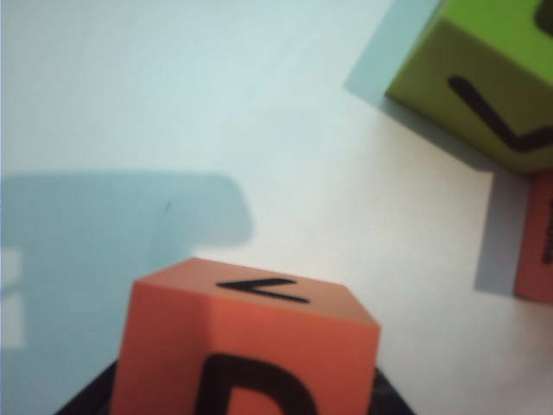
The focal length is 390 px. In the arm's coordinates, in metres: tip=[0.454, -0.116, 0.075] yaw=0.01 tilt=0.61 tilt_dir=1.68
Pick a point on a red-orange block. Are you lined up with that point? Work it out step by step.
Red-orange block: pixel (534, 277)
Where the gripper would land if lowered vertically: (245, 365)
Gap right in the image ≈ 0.083 m
Gap up in the image ≈ 0.022 m
Image right, in the arm's axes = (cos(yaw), sin(yaw)) = (cos(0.01), sin(0.01)) = (1.000, 0.010)
Image up, in the arm's axes = (-sin(yaw), cos(yaw)) = (-0.010, 1.000)
Move = gap right × image right + gap up × image up = 0.083 × (1.000, 0.010) + 0.022 × (-0.010, 1.000) = (0.083, 0.023) m
Target = tip + move = (0.454, -0.116) + (0.083, 0.023) = (0.537, -0.093) m
Distance to move = √(0.083² + 0.023²) = 0.086 m
Lined up (within 0.02 m)? 0.086 ≥ 0.02, so no
